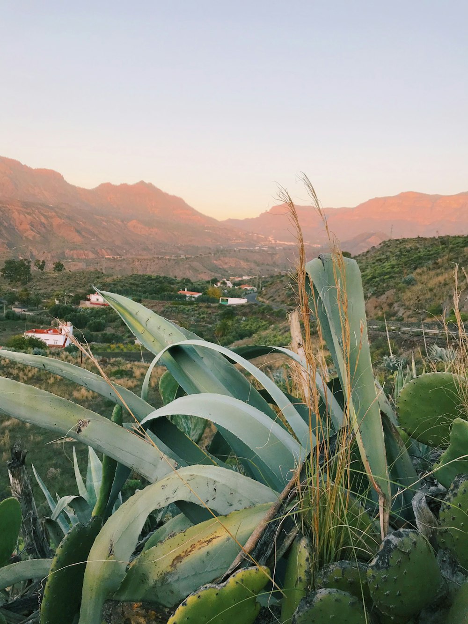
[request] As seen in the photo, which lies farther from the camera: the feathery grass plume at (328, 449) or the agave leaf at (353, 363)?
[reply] The agave leaf
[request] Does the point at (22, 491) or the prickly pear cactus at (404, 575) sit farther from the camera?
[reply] The point at (22, 491)
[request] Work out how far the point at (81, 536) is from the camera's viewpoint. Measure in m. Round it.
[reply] About 2.1 metres
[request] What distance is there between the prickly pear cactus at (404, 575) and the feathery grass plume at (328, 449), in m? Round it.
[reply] About 0.4 metres
